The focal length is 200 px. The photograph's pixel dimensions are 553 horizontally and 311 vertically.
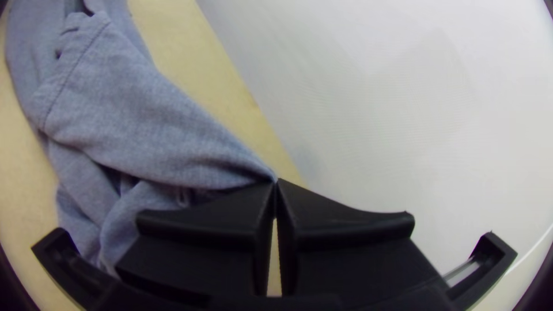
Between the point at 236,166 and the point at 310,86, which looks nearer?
the point at 236,166

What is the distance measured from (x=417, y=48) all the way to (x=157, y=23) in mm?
460

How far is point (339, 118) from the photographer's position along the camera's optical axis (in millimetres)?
375

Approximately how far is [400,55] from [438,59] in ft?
0.268

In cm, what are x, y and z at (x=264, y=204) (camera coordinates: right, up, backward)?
(-0.4, -2.4, -6.3)

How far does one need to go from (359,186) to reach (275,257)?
10.07 inches

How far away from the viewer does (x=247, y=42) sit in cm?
43.2

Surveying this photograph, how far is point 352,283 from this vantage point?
1.10 inches

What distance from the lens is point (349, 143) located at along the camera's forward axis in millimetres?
373

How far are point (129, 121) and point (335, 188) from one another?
1.274ft

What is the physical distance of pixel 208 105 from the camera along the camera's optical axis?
10.00 inches

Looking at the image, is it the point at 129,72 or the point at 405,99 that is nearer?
the point at 129,72

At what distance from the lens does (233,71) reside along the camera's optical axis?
0.351 metres

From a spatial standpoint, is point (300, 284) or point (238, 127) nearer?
point (300, 284)

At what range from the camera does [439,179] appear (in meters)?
0.294

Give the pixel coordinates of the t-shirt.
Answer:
(144,126)

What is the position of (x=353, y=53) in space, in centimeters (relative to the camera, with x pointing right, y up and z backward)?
(14.7, 15.2, -33.9)

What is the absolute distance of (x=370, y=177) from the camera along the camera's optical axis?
1.193 feet
